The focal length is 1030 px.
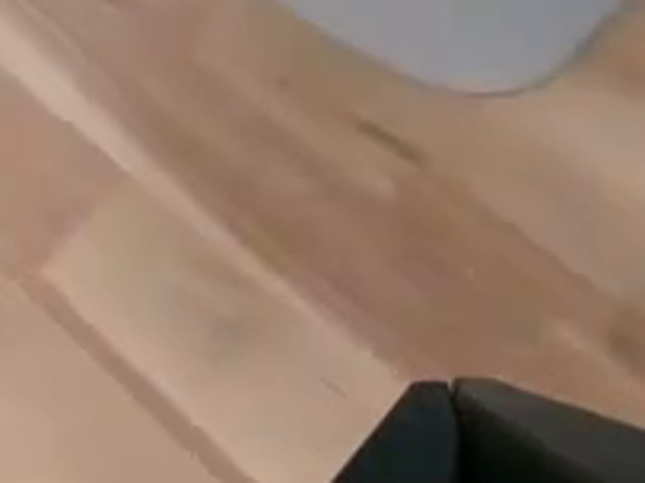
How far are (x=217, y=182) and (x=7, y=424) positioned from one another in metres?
0.100

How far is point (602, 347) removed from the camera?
0.274m

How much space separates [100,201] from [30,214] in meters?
0.027

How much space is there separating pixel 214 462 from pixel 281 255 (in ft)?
0.213

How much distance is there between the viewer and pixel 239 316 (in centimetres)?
31.3

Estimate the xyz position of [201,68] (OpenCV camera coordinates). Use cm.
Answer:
(-4.2, -6.0, 35.7)

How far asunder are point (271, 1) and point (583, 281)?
0.151m

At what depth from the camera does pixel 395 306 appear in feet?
0.976

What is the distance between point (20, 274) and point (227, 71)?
97mm

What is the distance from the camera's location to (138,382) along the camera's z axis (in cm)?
31.5

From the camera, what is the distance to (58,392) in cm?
32.3

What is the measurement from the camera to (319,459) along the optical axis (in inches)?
11.27

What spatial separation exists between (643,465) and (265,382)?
9.11 inches

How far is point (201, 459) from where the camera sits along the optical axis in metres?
0.298

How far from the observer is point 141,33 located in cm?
37.3

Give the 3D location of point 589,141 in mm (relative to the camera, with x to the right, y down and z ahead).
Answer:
(78, -29, 299)

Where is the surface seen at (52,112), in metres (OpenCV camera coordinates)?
(-0.097, -0.046, 0.371)

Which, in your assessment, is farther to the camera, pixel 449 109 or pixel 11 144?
pixel 11 144

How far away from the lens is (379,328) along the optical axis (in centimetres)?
29.6
